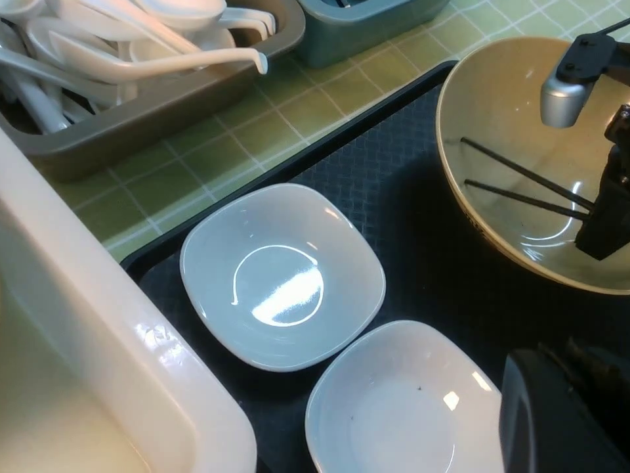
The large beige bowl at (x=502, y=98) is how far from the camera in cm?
48.3
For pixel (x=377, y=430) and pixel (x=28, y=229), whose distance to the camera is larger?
pixel (x=377, y=430)
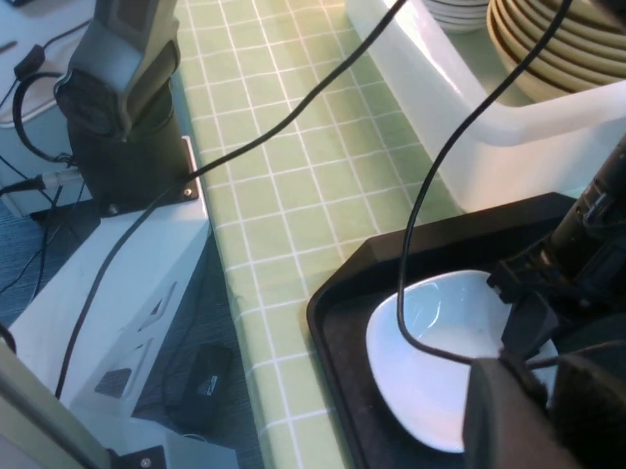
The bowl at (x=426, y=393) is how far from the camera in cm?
42.9
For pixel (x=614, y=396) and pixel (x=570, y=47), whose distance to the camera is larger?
pixel (x=570, y=47)
